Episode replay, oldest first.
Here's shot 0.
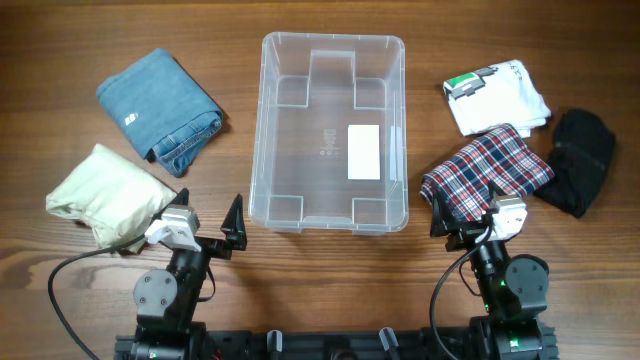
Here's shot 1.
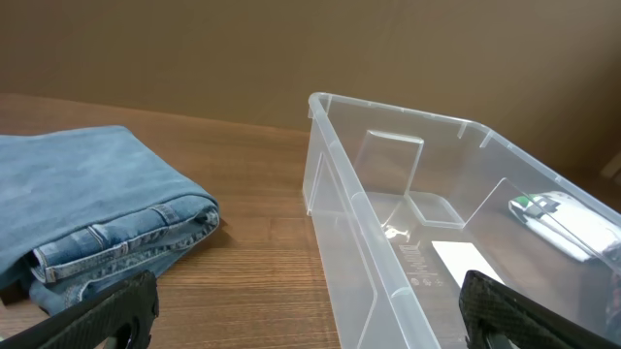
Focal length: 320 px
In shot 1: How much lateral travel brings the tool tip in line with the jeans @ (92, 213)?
left by 18.6 cm
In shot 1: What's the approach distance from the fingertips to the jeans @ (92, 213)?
about 15.2 cm
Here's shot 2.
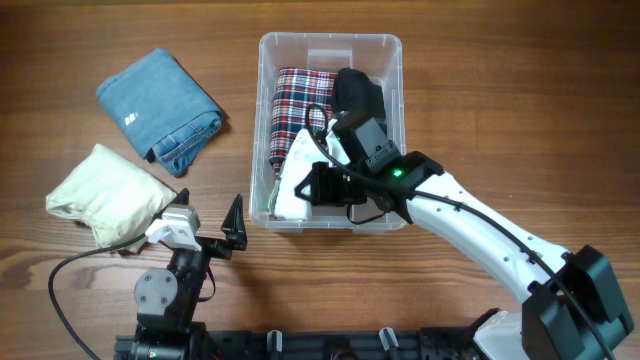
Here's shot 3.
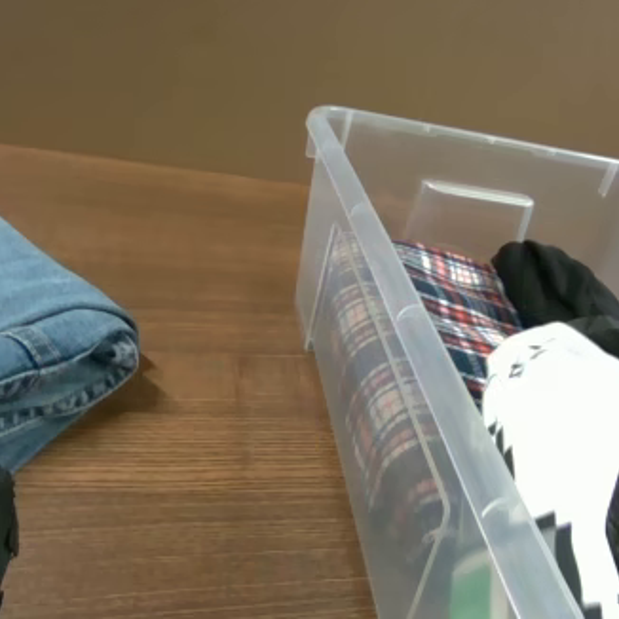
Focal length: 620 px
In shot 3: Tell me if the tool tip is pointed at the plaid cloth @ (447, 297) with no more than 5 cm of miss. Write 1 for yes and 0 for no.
0
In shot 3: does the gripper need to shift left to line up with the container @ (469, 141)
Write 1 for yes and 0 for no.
0
